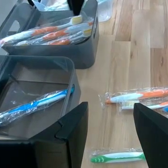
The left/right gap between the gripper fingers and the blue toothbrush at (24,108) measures 6in left.
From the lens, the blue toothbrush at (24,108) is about 11in away.
